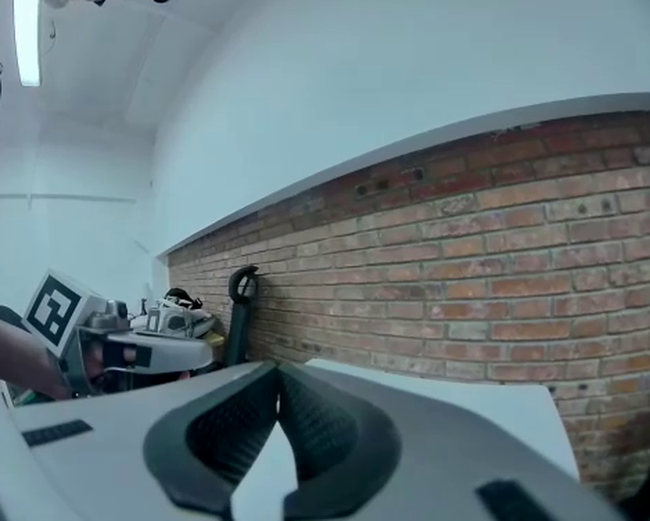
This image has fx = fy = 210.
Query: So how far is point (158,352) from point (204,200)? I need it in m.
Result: 1.146 m.
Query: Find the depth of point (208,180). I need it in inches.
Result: 40.4 in.
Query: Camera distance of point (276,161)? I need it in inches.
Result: 28.6 in.
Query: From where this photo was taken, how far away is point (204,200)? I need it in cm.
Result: 105.6 cm.
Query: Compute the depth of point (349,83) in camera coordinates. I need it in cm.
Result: 54.8 cm.
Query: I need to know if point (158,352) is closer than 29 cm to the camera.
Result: Yep.
